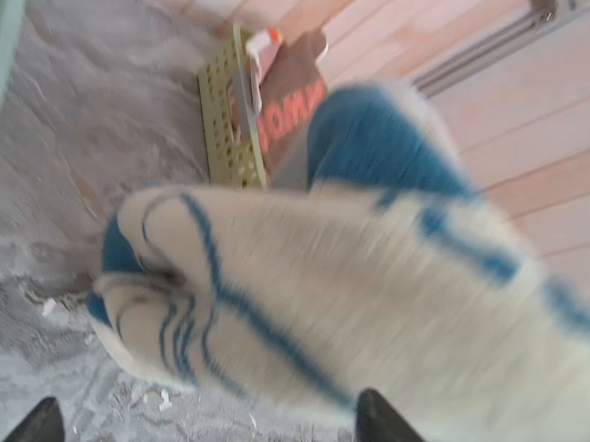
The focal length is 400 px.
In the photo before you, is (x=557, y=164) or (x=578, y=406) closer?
(x=578, y=406)

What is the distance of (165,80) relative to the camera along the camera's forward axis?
1.445ft

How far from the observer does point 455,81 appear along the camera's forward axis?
809mm

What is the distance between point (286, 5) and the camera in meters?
0.57

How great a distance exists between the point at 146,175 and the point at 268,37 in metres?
0.20

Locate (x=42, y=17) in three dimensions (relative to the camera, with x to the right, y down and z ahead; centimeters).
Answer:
(-23.7, -17.9, 32.6)

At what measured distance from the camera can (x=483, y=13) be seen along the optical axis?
720 millimetres

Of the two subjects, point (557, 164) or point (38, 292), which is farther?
point (557, 164)

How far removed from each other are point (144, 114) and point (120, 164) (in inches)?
2.79

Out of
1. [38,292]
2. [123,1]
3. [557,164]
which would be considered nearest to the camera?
[38,292]

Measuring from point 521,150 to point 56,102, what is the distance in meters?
0.73

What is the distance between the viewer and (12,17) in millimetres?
213

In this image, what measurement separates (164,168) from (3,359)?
0.22 meters

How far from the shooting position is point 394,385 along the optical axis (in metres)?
0.12

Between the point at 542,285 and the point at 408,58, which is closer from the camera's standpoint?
the point at 542,285

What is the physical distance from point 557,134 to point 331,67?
14.38 inches

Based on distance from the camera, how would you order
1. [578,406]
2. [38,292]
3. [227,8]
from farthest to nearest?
[227,8]
[38,292]
[578,406]

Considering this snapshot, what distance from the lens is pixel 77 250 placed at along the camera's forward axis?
29.3cm

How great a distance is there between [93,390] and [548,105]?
2.540 feet

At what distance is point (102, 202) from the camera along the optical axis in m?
0.32

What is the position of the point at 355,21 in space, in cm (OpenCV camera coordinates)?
(9.0, -29.6, 64.7)

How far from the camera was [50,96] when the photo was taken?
0.31 metres

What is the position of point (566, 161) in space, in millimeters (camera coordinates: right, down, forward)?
(409, -92, 728)
